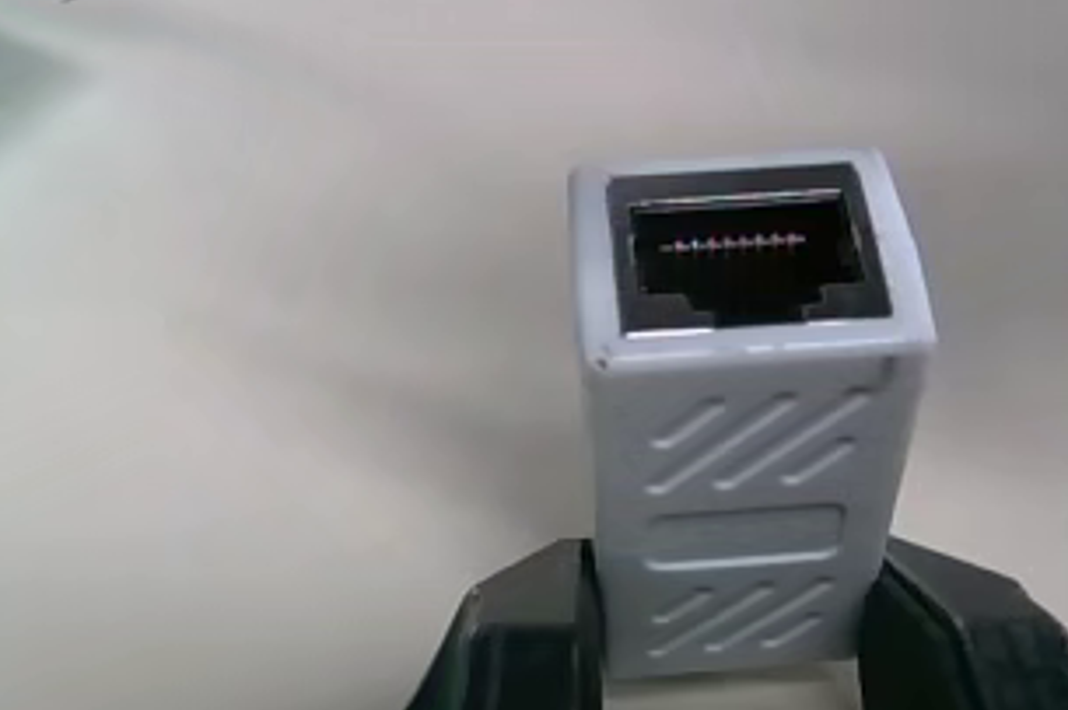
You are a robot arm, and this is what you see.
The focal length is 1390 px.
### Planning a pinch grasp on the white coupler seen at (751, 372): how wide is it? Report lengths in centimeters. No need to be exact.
around 2 centimetres

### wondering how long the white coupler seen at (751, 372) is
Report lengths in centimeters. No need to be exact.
around 4 centimetres

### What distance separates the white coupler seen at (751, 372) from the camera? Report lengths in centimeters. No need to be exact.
around 8 centimetres

